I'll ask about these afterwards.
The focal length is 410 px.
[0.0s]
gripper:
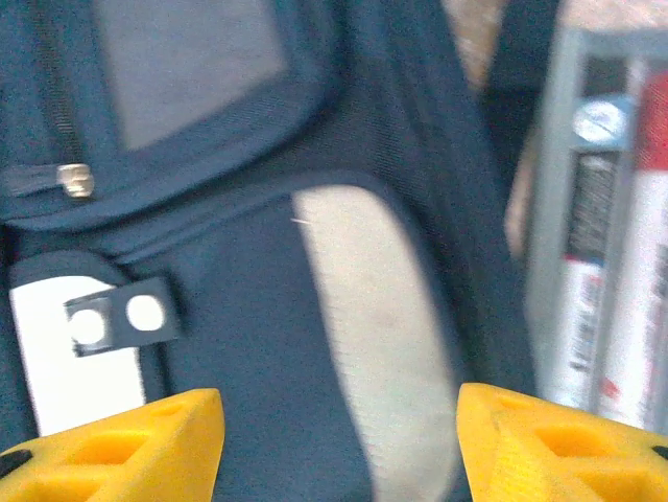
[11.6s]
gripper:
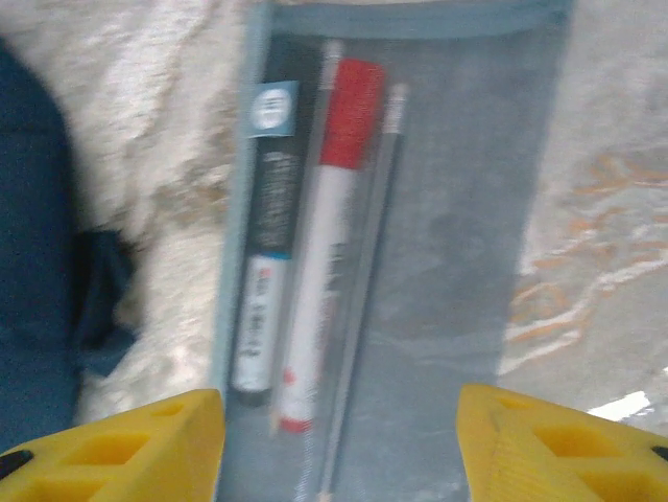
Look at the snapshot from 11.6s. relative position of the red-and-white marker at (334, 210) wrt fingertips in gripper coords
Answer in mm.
Left: 2 mm / up: 15 mm / forward: 87 mm
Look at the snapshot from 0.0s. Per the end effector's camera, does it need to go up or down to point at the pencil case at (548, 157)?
Up
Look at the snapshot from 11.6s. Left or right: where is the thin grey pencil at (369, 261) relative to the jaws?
Right
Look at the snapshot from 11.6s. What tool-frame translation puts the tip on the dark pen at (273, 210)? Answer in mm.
Left: 27 mm / up: 14 mm / forward: 92 mm
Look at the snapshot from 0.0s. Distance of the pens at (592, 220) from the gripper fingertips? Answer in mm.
Around 125 mm
